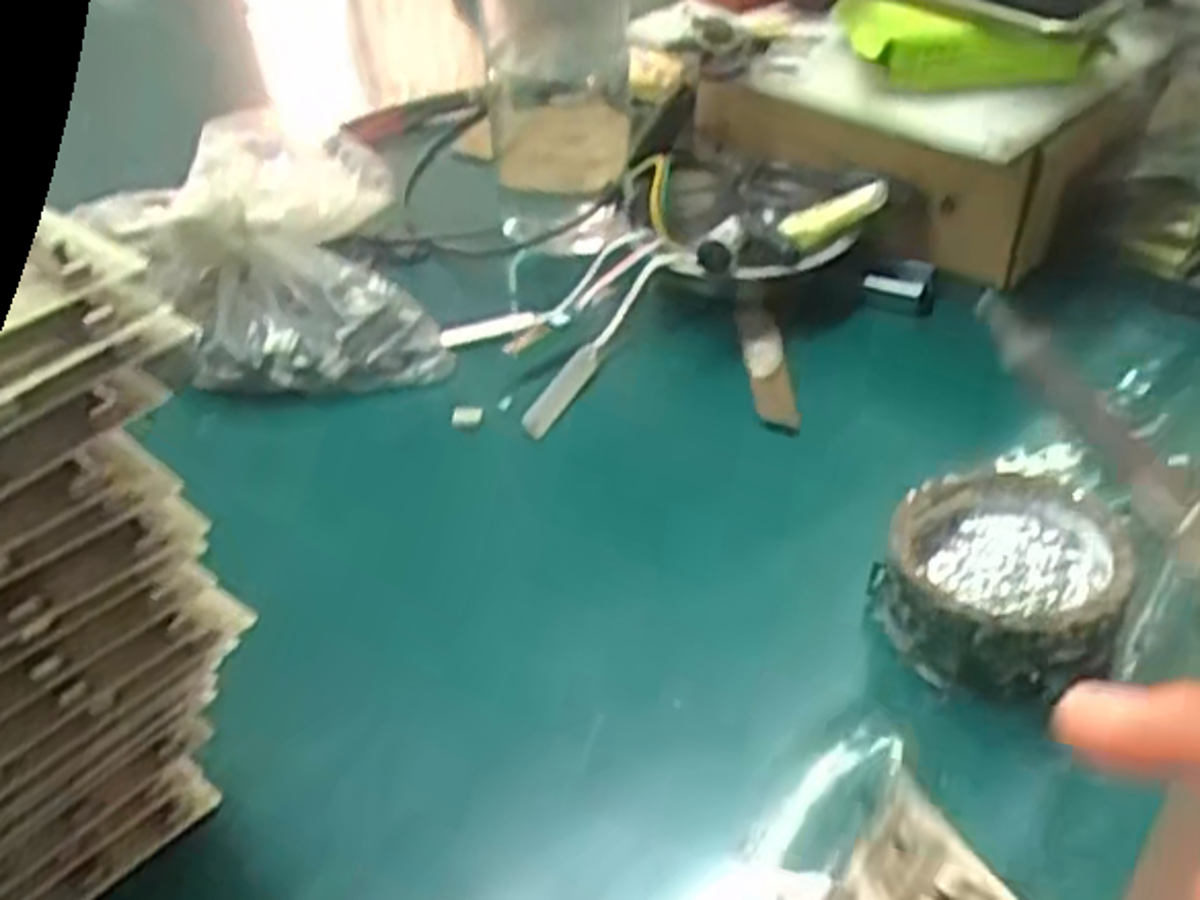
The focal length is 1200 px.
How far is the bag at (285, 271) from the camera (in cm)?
61.9
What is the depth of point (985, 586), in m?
0.417
